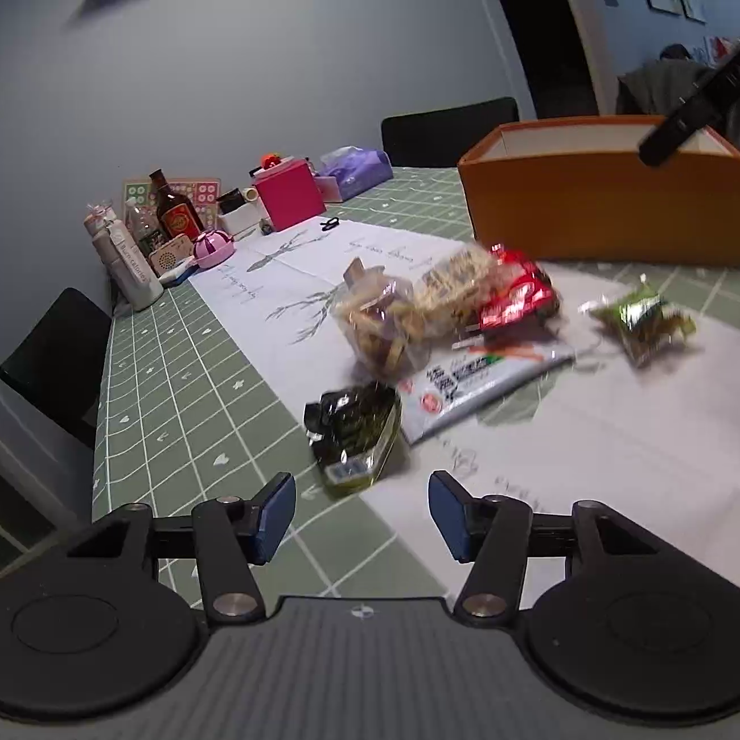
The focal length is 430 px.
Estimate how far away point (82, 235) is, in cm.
88.2
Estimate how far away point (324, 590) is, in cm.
22.2
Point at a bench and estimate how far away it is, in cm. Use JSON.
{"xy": [177, 365], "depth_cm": 52.8}
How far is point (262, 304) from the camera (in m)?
0.57
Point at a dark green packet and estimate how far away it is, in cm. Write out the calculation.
Pixel: (354, 433)
Edges: (310, 450), (398, 428)
Apparent size = sqrt((398 - 310)^2 + (450 - 428)^2) = 91 px
Physical size ≈ 6.1 cm
Distance from the camera = focal length * physical size / apparent size = 430 * 6.1 / 91 = 28.8 cm
